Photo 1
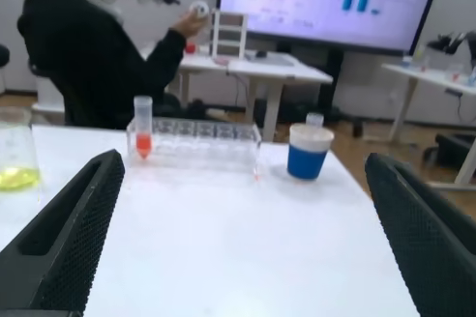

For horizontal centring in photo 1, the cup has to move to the left.
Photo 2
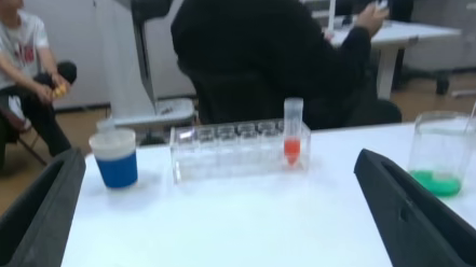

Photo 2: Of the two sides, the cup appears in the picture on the left.
